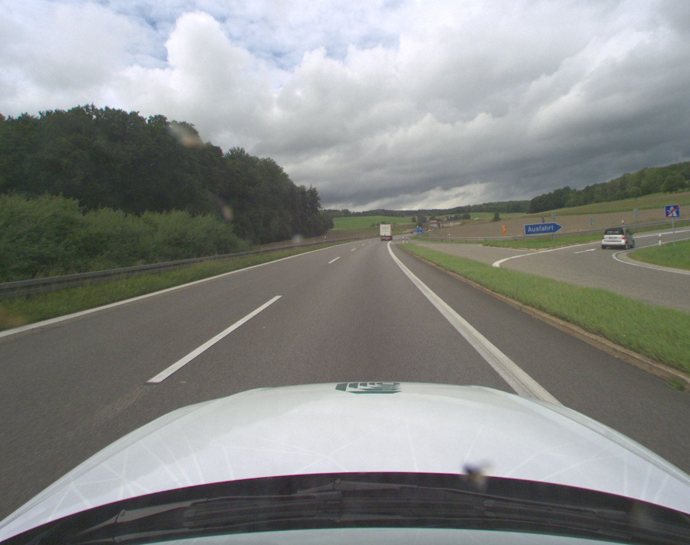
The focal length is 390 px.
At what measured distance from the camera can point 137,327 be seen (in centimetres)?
715

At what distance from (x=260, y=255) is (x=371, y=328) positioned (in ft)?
61.1

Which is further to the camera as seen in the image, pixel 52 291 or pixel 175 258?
pixel 175 258

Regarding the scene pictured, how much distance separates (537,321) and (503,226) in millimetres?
44892

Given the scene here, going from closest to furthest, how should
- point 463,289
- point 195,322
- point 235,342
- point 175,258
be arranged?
point 235,342 < point 195,322 < point 463,289 < point 175,258

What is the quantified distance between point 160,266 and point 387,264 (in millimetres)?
10990

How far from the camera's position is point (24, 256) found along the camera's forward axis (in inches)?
388

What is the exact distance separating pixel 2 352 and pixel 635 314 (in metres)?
9.04

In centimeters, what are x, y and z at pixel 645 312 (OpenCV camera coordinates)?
(452, 59, 579)

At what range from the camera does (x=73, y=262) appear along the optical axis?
1138 cm

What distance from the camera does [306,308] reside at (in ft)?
27.9

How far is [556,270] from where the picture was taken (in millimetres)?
14539

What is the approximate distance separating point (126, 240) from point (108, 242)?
77.2 inches

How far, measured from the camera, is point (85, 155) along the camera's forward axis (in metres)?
64.9

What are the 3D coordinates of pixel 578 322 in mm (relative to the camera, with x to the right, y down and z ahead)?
(3507, 733, 5841)

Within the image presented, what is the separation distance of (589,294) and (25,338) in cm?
979

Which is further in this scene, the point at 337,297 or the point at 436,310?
the point at 337,297

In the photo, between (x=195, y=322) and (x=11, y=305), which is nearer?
(x=195, y=322)

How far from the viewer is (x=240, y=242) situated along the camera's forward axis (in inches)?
904

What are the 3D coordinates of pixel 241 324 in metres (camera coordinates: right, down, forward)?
(-1.80, 0.87, 7.12)

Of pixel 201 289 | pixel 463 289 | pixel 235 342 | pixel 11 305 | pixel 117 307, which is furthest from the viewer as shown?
pixel 201 289

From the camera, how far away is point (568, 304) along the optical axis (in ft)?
22.0

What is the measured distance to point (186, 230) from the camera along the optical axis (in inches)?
728
